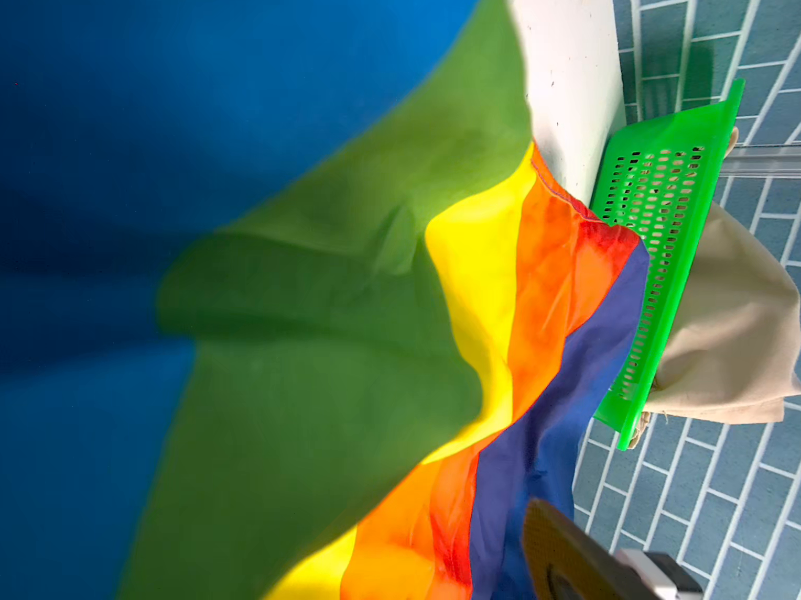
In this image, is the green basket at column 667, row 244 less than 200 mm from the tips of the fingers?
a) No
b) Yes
a

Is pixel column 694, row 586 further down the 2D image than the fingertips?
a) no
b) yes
b

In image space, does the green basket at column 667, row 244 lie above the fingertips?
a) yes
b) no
a

